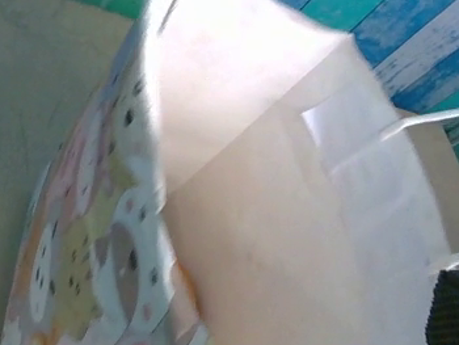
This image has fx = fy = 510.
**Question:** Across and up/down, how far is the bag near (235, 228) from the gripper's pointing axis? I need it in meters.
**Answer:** 0.036 to the right, 0.152 down

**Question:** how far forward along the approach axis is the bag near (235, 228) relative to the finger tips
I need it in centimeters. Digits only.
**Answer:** 21.2

